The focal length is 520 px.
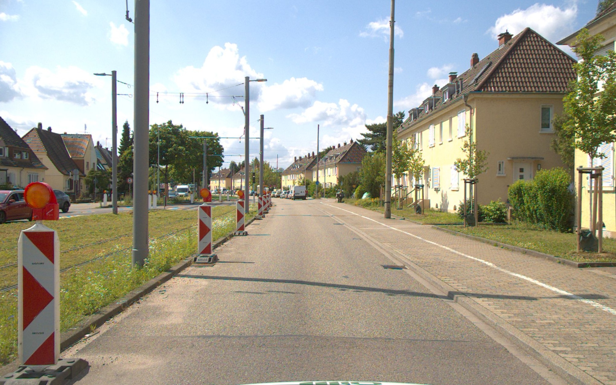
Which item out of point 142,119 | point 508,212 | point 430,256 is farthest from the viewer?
point 508,212

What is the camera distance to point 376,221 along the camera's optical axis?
24272mm

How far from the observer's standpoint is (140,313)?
630 cm

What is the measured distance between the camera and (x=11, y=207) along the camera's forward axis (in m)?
23.1

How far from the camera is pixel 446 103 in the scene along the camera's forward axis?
3484 centimetres

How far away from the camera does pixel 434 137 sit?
35944 mm

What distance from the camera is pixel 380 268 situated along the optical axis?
10.1 metres

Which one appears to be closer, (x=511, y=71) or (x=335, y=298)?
(x=335, y=298)

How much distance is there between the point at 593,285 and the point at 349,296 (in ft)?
12.7

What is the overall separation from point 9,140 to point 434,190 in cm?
4920

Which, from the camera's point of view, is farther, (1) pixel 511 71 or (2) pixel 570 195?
(1) pixel 511 71

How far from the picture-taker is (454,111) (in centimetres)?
3140

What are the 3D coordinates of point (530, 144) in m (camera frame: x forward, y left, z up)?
(27.67, -11.61, 2.27)

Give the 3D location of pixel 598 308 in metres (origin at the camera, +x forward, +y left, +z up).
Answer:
(6.51, -3.59, -1.43)

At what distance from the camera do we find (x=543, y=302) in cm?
681

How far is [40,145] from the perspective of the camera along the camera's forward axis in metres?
68.5

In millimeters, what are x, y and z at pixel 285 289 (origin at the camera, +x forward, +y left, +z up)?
(7721, 411, -1429)

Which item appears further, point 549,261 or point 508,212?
point 508,212

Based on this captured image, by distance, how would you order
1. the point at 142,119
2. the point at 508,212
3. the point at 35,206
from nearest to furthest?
the point at 142,119, the point at 508,212, the point at 35,206

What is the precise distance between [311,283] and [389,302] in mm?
1558

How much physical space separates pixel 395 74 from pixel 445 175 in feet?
28.8

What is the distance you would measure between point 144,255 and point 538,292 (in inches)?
264

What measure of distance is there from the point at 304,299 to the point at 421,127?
1361 inches
